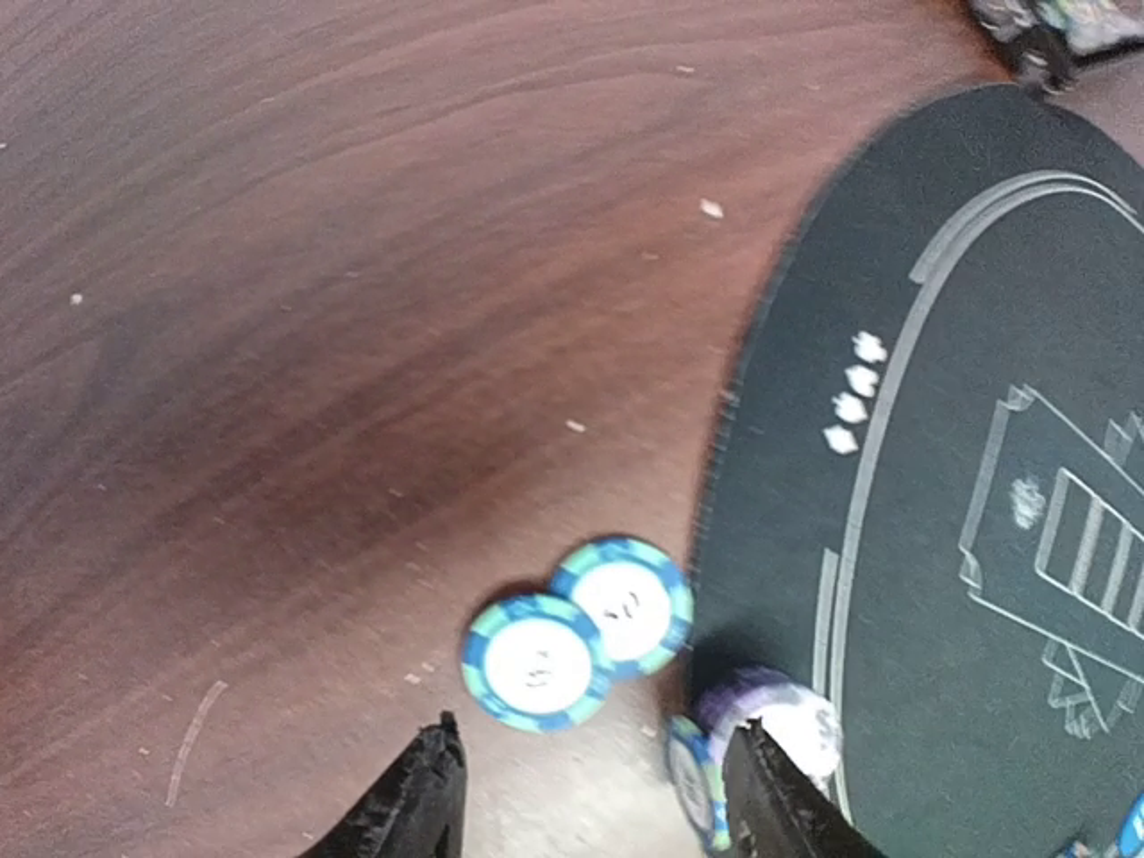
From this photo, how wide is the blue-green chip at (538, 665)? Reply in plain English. The span of the blue-green chip at (538, 665) from edge to edge is 0.040 m.
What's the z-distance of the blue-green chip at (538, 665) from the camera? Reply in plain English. The picture puts the blue-green chip at (538, 665) at a depth of 0.153 m.
